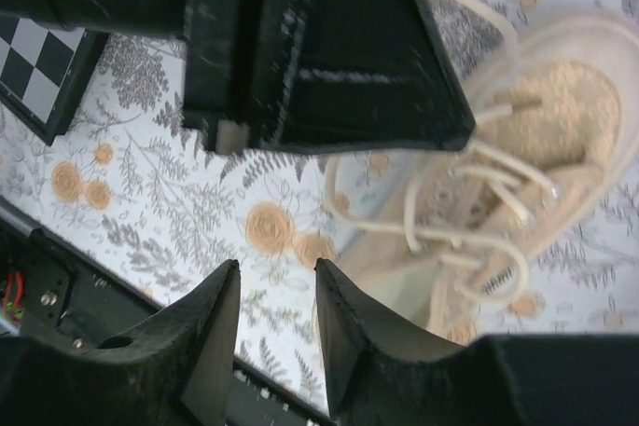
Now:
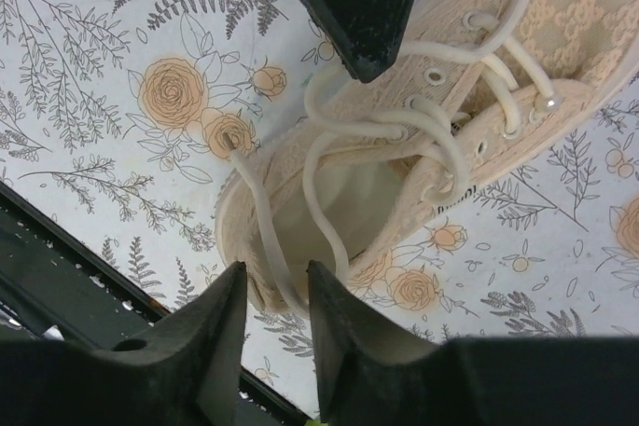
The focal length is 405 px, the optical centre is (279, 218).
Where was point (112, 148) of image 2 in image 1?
hidden
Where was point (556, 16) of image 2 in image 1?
[547, 118]
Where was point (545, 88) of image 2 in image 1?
[543, 182]
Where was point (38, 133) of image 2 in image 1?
[186, 272]
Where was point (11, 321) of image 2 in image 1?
hidden
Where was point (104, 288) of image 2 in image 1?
[246, 382]
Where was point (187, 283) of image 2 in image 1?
[307, 369]
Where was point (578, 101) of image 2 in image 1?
[586, 181]
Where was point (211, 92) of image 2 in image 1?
[295, 221]
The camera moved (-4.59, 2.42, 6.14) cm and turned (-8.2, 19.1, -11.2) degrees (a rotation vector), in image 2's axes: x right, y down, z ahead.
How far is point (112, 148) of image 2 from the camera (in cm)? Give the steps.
Match in image 1: hidden, so can't triangulate
Estimated depth ≈ 24.6 cm
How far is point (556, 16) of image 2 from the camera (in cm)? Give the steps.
Match in image 1: (547, 118)
Lens distortion: small
Corrected for the turn = (547, 118) rotated by (8.2, -19.1, 11.2) degrees = (406, 110)
Parallax in x = 406 − 556 = -150 px
Pixels from centre = 406 − 279 = 127 px
Depth = (focal length × move right − pixels from centre × move ahead) ÷ parallax = (405 × (-4.59) − 127 × 6.14) ÷ (-150) = (-1858.95 − 779.78) ÷ (-150) = -2638.73 ÷ (-150) = 17.6 cm
